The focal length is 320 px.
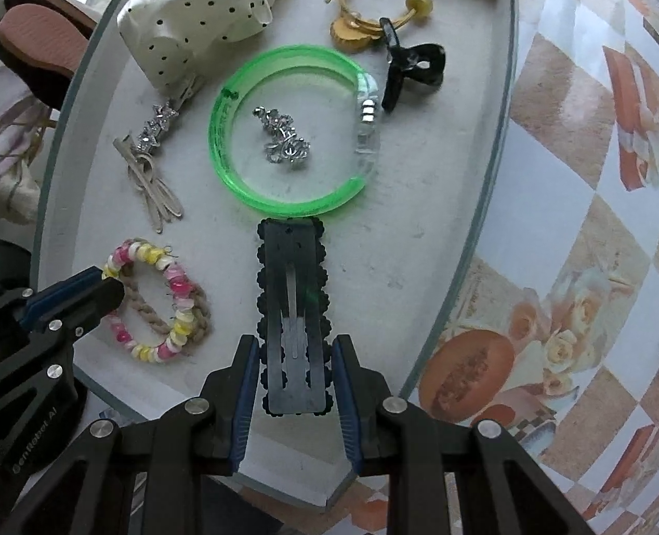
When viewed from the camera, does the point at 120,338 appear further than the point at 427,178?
Yes

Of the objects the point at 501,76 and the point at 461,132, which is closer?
the point at 501,76

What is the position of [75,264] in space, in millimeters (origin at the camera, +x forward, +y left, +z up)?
(162, 166, 2)

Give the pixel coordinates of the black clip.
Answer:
[295, 306]

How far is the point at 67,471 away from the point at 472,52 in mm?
210

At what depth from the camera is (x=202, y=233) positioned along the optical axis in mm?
143

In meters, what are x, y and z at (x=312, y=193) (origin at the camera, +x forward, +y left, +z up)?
(0.134, 0.007, 0.032)

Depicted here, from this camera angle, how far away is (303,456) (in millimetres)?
151

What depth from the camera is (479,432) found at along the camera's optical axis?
0.222 feet

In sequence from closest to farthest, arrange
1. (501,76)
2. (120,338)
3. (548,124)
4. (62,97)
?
(501,76)
(548,124)
(120,338)
(62,97)

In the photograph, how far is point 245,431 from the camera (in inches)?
3.12

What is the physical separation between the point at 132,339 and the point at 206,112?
0.435ft

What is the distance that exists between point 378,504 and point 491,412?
0.085m

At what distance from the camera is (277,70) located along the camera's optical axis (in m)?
0.127

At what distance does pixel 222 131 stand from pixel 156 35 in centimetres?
5.6

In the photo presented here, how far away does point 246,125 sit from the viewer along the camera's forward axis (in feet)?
0.439

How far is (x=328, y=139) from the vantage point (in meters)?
0.130

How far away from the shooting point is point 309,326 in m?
0.124
